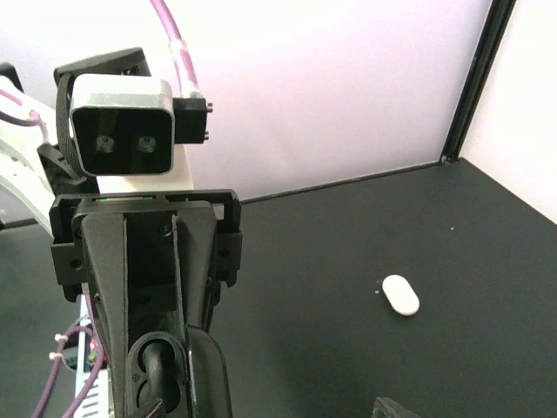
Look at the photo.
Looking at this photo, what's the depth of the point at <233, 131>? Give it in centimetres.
About 70.4 centimetres.
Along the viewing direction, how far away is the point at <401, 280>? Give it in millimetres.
Its depth is about 584 millimetres.
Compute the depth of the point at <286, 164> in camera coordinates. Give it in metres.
Its depth is about 0.793 metres.
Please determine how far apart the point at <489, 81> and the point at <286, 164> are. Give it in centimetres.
Looks like 47.0 centimetres.
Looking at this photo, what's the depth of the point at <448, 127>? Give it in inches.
The camera is 35.9 inches from the point at <448, 127>.
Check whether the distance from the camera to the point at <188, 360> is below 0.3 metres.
yep
